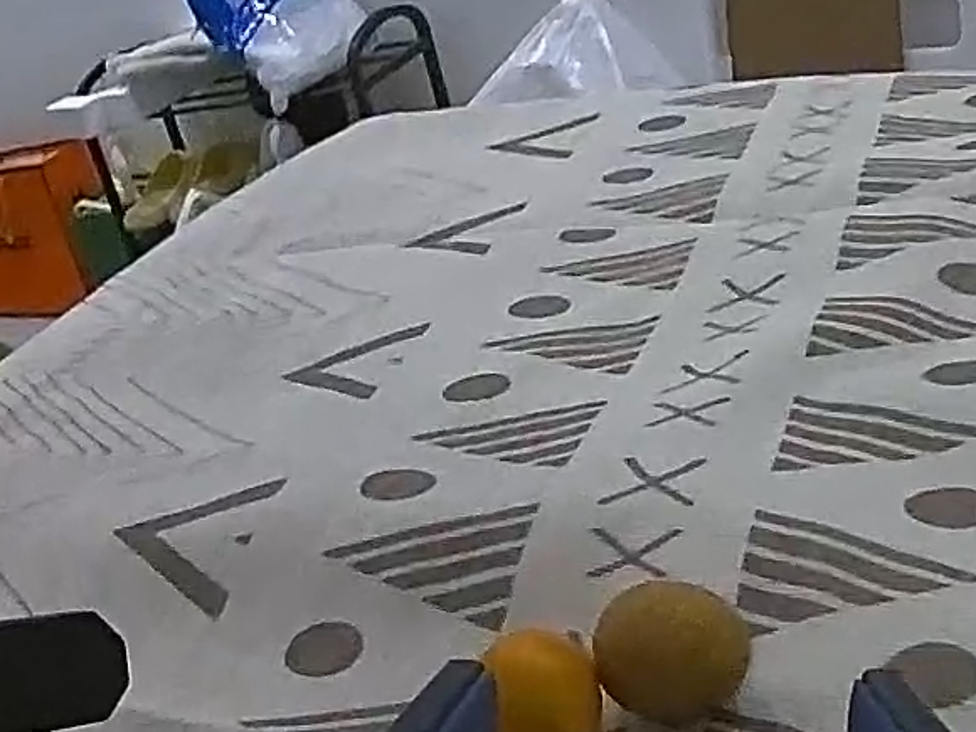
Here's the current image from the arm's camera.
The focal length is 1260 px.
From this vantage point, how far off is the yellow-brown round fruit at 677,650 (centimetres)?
21.4
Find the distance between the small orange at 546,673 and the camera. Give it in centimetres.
21.2
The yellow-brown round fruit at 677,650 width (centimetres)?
2.7
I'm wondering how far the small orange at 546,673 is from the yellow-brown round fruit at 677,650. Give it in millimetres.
23
